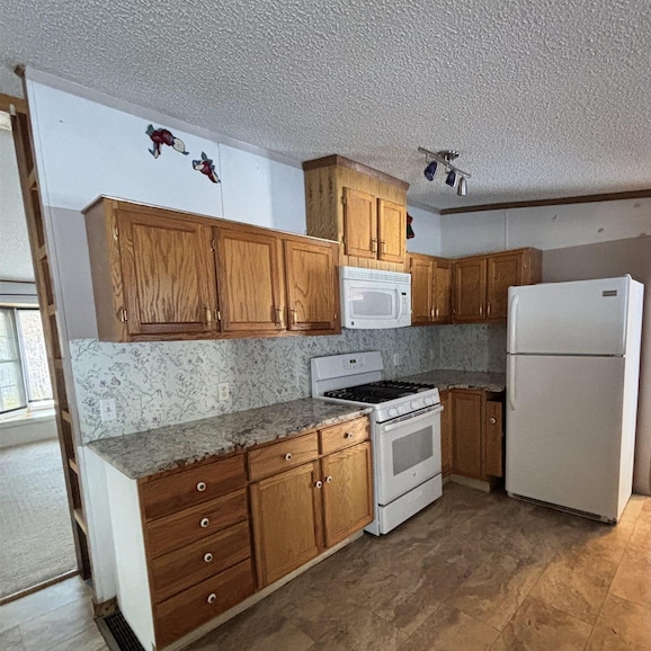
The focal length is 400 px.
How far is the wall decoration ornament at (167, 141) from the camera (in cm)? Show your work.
Edges: (149, 152), (189, 152)
Real span ≈ 22.1 cm
Span in the image = 189 − 149 = 40 px
Distance from the camera = focal length × real span ÷ span in the image = 400 × 22.1 ÷ 40 = 221.0 cm
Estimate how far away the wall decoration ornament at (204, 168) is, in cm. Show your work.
Edges: (192, 159), (219, 183)
Real span ≈ 21.3 cm
Span in the image = √((219 − 192)² + (183 − 159)²) = 36 px
Distance from the camera = focal length × real span ÷ span in the image = 400 × 21.3 ÷ 36 = 236.7 cm
